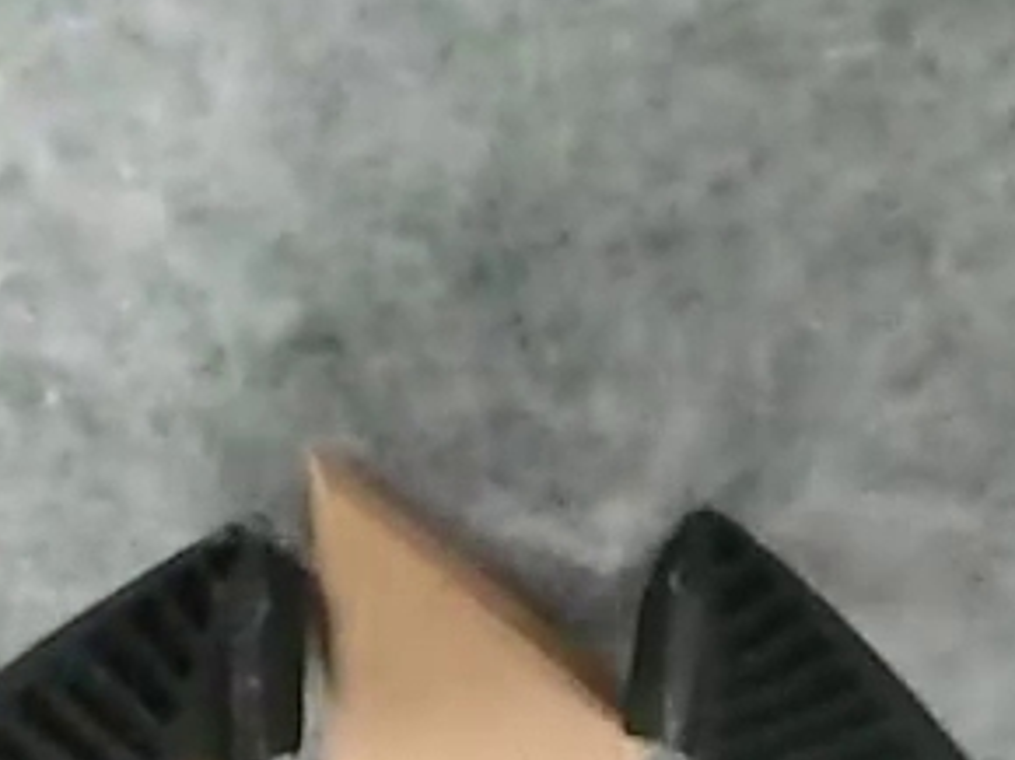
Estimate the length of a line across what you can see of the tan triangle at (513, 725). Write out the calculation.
Actual span: about 2.2 cm
Endpoints: (324, 736), (621, 720)
Span in pixels = sqrt((621 - 324)^2 + (736 - 720)^2) = 297 px
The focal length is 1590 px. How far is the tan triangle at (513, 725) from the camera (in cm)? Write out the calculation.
Distance = focal length * actual span / span in pixels = 1590 * 2.2 / 297 = 11.8 cm
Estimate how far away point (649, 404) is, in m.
0.11
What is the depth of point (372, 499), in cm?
11.4
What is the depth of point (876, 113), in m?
0.10
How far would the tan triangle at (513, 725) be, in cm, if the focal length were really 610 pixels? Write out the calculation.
Distance = focal length * actual span / span in pixels = 610 * 2.2 / 297 = 4.5 cm
